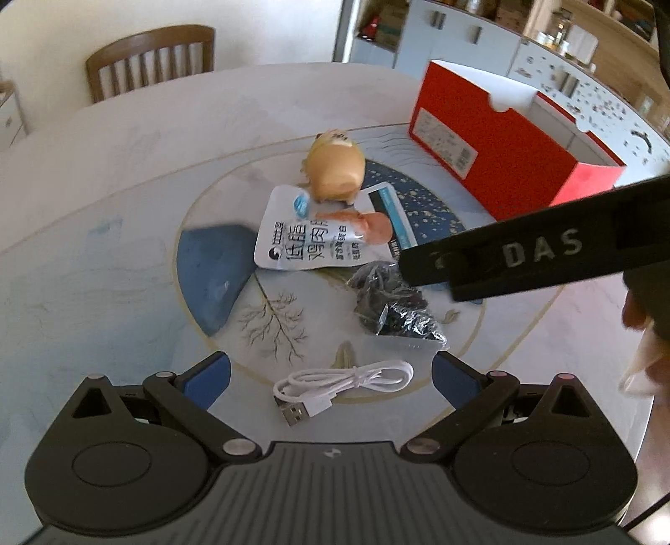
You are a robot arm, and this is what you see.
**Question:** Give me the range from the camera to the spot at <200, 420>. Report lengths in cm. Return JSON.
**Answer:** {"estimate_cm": 6.7}

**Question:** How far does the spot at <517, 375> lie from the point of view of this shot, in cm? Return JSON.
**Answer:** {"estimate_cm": 19.1}

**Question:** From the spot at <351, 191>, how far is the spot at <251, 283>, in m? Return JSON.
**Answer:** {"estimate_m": 0.110}

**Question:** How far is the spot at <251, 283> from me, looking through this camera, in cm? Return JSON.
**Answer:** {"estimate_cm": 20.3}

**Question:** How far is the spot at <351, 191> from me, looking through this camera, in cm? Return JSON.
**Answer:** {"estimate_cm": 24.6}

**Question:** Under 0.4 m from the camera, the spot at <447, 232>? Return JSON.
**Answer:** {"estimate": true}

